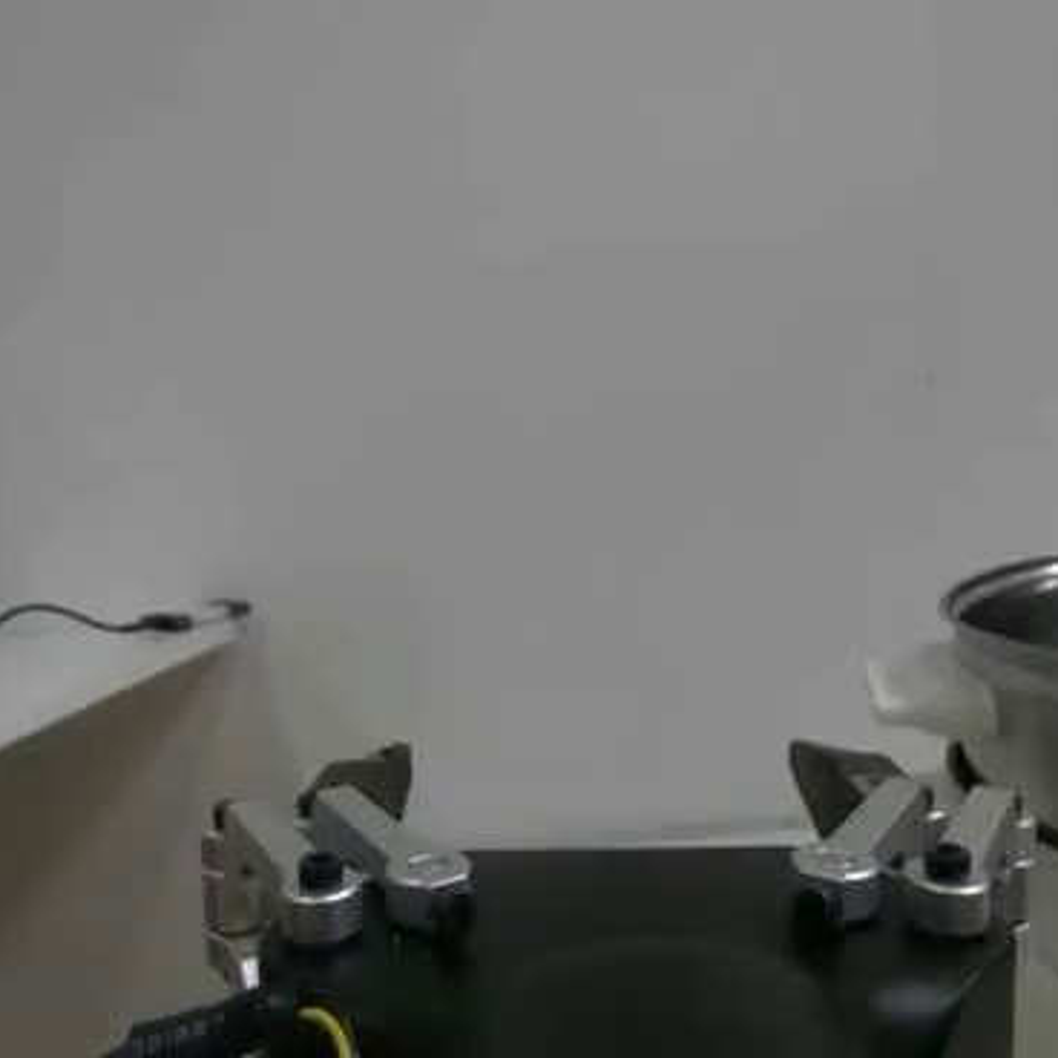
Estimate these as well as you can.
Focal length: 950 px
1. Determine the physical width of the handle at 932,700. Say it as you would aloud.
four centimetres
